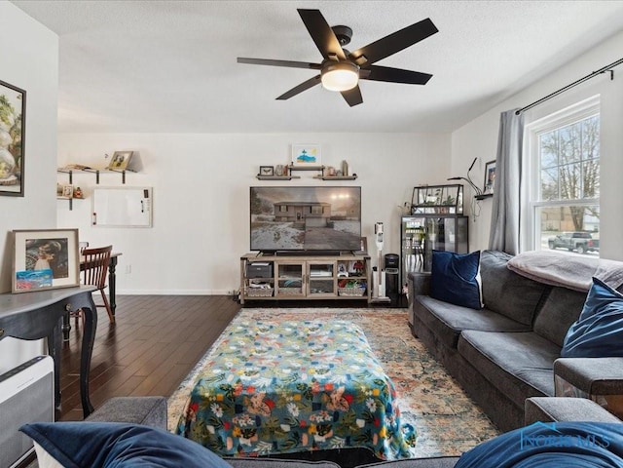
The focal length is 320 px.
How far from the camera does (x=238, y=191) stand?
16.0ft

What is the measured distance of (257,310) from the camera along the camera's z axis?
13.3 ft

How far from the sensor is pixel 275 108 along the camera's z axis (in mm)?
3754

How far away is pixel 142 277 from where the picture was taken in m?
4.88

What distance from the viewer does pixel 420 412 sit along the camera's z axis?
1922 millimetres

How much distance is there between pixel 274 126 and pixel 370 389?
383 centimetres

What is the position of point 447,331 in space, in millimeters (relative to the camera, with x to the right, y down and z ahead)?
(971, 693, 2275)

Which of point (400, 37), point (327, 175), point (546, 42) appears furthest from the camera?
point (327, 175)

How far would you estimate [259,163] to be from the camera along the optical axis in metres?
4.87

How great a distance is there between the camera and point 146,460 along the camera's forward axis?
0.52 metres

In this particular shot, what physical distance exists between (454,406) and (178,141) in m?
4.76

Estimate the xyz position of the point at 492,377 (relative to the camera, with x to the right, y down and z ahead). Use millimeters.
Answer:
(980, 779, 1727)

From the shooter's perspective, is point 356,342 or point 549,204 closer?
point 356,342

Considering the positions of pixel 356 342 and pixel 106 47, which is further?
pixel 106 47

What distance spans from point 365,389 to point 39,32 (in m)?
2.98

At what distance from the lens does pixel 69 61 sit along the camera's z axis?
105 inches

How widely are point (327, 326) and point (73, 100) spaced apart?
370 centimetres

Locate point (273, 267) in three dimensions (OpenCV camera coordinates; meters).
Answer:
(-0.53, 0.47, 4.43)

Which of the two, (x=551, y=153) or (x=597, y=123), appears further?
(x=551, y=153)

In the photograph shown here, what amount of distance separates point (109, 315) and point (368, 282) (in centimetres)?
318

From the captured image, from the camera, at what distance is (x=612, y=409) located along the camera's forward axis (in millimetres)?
1130

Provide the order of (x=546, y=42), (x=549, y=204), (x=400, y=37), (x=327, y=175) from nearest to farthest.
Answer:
(x=400, y=37) < (x=546, y=42) < (x=549, y=204) < (x=327, y=175)

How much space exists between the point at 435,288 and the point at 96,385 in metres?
2.82
